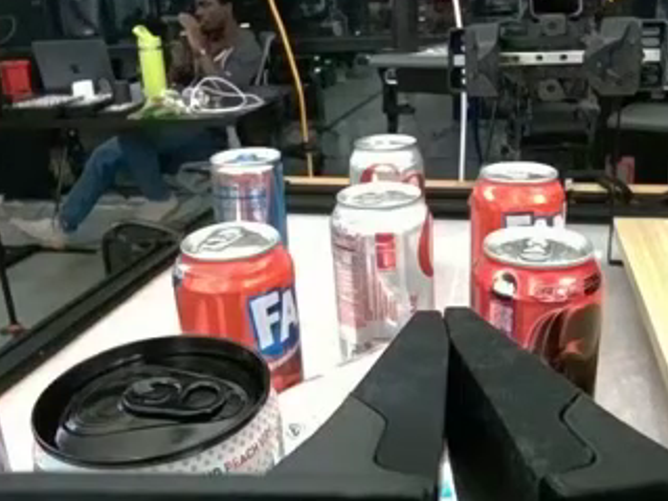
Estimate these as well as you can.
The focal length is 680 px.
Tell me the distance from the viewpoint to the seated person at [189, 53].
The seated person at [189, 53] has a depth from the camera of 277.2 centimetres.
Quick one: the surface at [292, 319] or the surface at [461, 237], which is farther out from the camera?
In this photo, of the surface at [461, 237] and the surface at [292, 319], the more distant one is the surface at [461, 237].
What depth does the camera see the surface at [227, 26] at?
In camera coordinates, the surface at [227, 26] has a depth of 290.4 centimetres.
Can you measure the seated person at [189, 53] to the surface at [183, 151]?
From the seated person at [189, 53] to the surface at [183, 151] it is 52.9 centimetres.
Work out which of the surface at [126, 451] and the surface at [183, 151] is closer to the camera.
Comparing the surface at [126, 451] and the surface at [183, 151], the smaller distance from the camera belongs to the surface at [126, 451].
How do the surface at [95, 397] and the surface at [426, 59] compare, which is closer to the camera?
From the camera's viewpoint, the closer of the surface at [95, 397] and the surface at [426, 59] is the surface at [95, 397].
What distance separates the surface at [95, 397] from the surface at [426, 59]?
The distance from the surface at [95, 397] to the surface at [426, 59] is 107.2 centimetres.
